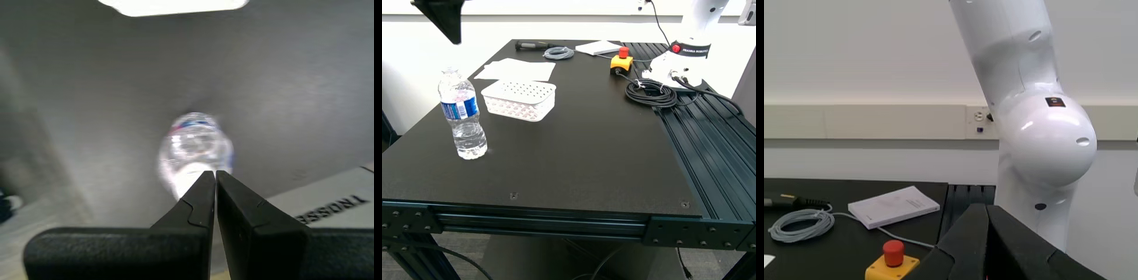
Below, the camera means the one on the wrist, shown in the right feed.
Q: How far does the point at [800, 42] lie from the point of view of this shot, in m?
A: 0.707
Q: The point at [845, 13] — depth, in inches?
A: 27.3
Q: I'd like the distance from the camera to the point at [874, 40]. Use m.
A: 0.709
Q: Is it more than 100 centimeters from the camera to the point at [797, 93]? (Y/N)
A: N.
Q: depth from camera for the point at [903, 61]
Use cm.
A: 72.0
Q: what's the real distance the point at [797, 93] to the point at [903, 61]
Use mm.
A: 232
